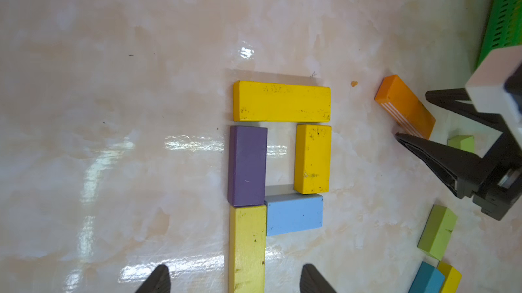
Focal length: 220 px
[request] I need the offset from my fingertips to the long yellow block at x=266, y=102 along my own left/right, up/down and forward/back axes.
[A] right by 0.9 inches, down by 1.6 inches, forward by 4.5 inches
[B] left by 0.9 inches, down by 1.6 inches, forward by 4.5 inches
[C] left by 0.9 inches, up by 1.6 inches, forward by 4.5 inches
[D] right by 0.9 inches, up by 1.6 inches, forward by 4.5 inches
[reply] D
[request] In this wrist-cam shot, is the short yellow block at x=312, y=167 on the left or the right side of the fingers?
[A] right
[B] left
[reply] A
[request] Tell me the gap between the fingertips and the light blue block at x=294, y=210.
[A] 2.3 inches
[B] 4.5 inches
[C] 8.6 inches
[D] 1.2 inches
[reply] B
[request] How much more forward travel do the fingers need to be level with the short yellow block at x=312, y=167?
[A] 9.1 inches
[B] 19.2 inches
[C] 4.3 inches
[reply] C
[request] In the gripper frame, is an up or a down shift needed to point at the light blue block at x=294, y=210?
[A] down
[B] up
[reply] A
